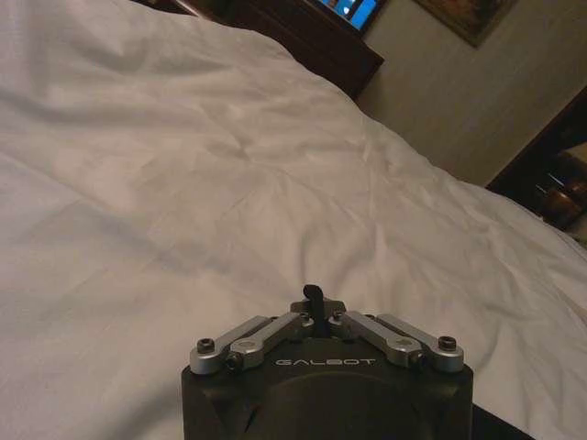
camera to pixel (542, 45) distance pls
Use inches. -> 116.1in from the camera.
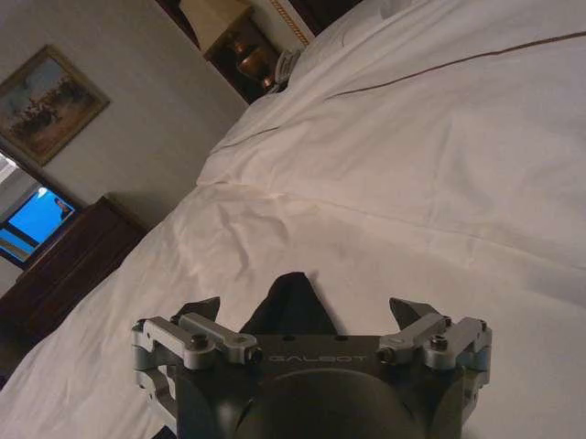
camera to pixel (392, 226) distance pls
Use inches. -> 14.7in from the camera.
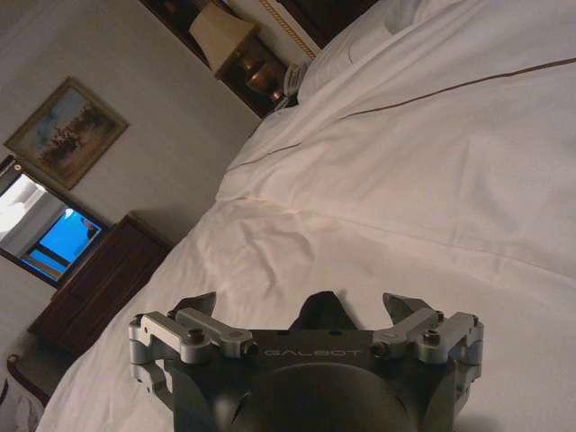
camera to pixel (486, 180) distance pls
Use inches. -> 12.1in from the camera.
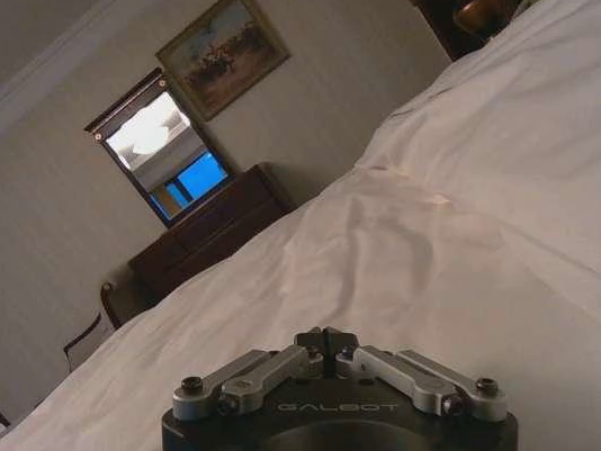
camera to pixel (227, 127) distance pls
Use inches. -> 132.6in from the camera.
